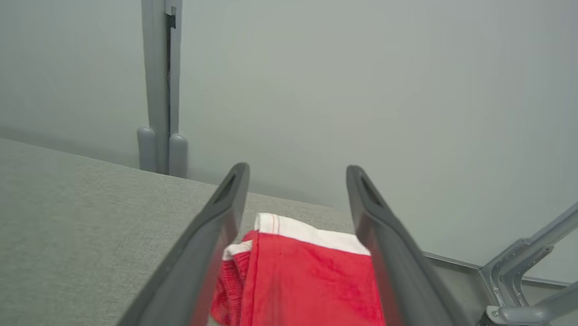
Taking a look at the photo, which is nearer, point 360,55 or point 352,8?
point 352,8

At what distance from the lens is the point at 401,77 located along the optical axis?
0.467 metres

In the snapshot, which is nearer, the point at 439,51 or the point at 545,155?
the point at 439,51

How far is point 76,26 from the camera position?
0.429m

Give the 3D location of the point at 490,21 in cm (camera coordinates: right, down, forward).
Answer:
(35.1, -24.7, 39.6)

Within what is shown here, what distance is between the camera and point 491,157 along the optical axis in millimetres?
571

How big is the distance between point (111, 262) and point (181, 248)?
0.205m

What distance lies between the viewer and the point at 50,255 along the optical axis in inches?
8.21

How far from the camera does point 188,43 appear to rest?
0.446m

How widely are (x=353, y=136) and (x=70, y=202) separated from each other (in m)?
0.487

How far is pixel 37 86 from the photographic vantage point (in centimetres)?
50.0

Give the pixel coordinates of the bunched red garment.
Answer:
(306, 281)

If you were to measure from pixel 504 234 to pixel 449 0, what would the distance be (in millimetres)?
769

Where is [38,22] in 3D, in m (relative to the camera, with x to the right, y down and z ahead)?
(-0.443, -0.248, 0.425)

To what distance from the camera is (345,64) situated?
45.7cm

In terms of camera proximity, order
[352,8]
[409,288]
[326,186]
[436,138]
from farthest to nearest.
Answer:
[326,186] → [436,138] → [352,8] → [409,288]

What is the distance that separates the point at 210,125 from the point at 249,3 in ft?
0.842

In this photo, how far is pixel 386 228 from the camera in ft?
0.242
